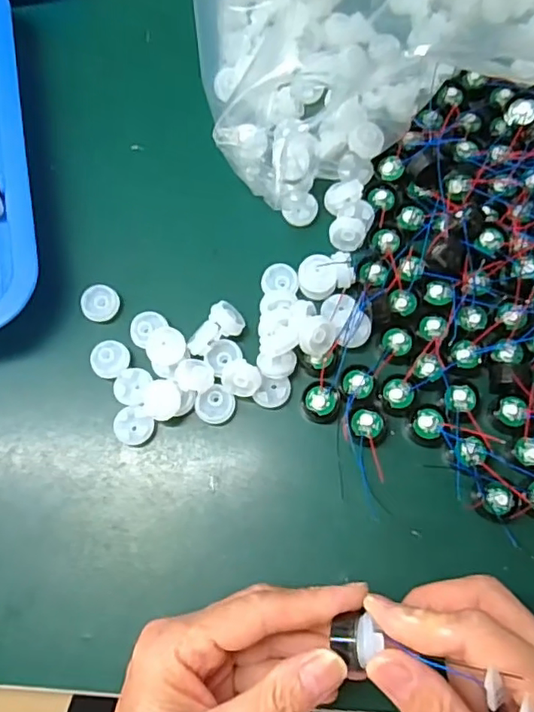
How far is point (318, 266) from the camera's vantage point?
317 mm

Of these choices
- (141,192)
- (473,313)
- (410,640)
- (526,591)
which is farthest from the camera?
(141,192)

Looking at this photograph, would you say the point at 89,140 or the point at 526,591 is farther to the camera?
the point at 89,140

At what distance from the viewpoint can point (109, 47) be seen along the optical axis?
1.306 feet

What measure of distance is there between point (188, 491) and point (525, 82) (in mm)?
324

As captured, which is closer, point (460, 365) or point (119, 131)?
point (460, 365)

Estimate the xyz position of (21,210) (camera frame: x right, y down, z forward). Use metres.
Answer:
(-0.138, -0.082, 0.320)

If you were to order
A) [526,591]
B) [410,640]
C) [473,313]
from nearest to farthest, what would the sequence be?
[410,640], [526,591], [473,313]

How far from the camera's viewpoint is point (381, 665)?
0.214 metres

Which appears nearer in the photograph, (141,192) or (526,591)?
(526,591)

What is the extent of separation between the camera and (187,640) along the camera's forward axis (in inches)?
8.62

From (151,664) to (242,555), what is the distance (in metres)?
0.081

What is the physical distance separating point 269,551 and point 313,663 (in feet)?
0.244

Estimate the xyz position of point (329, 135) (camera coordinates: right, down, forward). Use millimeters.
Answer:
(37, -132, 340)

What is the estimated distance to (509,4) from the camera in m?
0.377

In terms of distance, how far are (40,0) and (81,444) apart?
1.091ft

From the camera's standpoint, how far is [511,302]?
313mm

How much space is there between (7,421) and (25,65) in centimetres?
24.7

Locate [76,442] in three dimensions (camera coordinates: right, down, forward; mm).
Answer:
(-104, 47, 310)

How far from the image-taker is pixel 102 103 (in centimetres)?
37.7

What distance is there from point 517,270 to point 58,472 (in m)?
0.271

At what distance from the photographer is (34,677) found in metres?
0.274

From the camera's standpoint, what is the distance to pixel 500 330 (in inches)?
12.20
